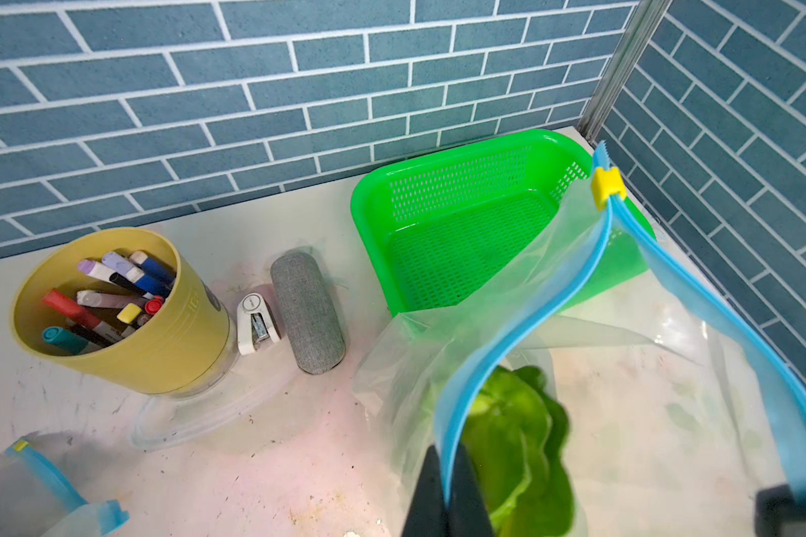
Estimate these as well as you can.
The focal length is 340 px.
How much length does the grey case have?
15.9 centimeters.
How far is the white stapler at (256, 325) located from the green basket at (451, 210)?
31.8 centimeters.
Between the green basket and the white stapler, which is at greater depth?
The green basket.
